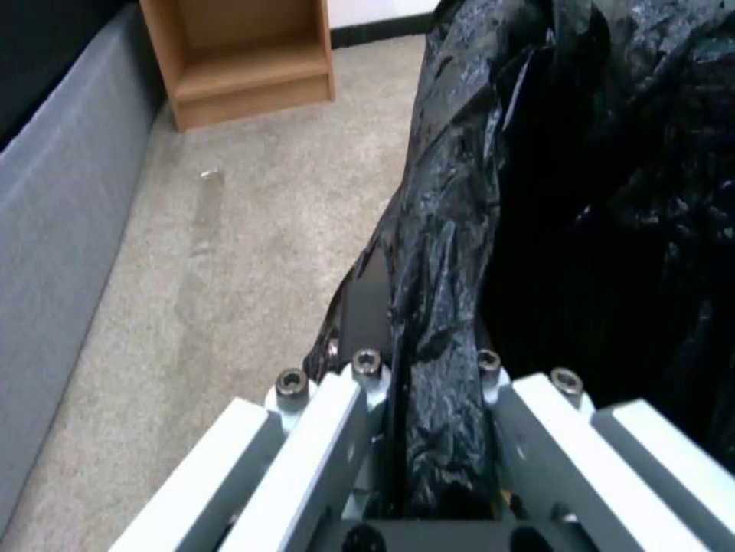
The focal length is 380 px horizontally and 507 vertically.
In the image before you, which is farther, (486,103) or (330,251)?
(330,251)

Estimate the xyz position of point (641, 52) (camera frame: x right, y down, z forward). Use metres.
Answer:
(0.119, -0.071, 0.158)

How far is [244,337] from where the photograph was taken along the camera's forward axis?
50.8 centimetres

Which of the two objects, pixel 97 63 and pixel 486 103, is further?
pixel 97 63

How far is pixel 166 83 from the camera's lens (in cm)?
85.4

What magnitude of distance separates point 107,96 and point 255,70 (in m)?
0.350

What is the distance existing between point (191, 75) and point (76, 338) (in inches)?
24.83

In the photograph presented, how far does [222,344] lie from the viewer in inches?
19.81

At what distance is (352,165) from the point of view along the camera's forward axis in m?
0.765

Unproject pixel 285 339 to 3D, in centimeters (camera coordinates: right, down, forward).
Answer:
(-10.7, 6.6, 50.3)

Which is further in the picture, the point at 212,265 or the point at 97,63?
the point at 97,63

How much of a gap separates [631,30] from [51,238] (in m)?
0.606

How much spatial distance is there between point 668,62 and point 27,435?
0.589 m

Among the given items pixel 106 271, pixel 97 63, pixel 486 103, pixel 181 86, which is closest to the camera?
pixel 486 103

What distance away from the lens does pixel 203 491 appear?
0.070m

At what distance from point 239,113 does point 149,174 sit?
0.246 metres

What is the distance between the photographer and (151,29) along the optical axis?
796mm

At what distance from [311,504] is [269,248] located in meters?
0.575

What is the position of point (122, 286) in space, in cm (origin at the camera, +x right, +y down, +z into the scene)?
(-38.2, 1.5, 58.5)

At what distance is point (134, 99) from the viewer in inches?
32.17

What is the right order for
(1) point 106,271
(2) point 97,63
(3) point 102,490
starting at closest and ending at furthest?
(3) point 102,490 < (1) point 106,271 < (2) point 97,63

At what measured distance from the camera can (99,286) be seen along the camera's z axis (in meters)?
0.563

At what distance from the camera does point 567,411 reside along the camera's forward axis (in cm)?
8.3
